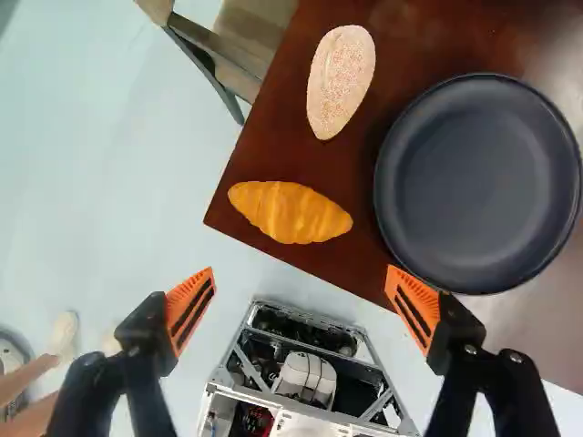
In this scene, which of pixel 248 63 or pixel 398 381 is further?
pixel 398 381

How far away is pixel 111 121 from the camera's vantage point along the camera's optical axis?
1.016m

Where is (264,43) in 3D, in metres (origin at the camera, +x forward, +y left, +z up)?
(0.504, 0.084, 0.430)

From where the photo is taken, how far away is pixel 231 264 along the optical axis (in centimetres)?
106.7

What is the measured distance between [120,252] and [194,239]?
389 mm

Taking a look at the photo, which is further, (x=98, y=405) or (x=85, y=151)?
(x=85, y=151)

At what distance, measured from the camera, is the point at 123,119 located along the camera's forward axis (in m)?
1.013

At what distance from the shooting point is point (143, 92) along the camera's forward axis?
99.8cm

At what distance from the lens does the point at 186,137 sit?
1011 millimetres

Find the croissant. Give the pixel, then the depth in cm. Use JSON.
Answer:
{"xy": [290, 212], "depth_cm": 22.4}

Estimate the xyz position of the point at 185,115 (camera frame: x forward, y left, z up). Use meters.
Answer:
(1.001, 0.533, 0.516)

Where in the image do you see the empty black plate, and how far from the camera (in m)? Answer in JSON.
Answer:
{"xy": [478, 182], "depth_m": 0.259}

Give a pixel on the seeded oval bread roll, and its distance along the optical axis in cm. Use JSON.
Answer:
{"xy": [342, 81], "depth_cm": 20.0}

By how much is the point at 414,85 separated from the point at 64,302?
1.719 meters

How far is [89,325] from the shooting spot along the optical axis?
1.114 metres

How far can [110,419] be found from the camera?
9.6cm

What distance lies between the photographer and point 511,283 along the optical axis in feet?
0.846

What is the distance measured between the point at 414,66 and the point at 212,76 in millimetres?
506

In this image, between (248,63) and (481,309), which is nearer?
(481,309)

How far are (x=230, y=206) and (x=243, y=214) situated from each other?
0.108 ft
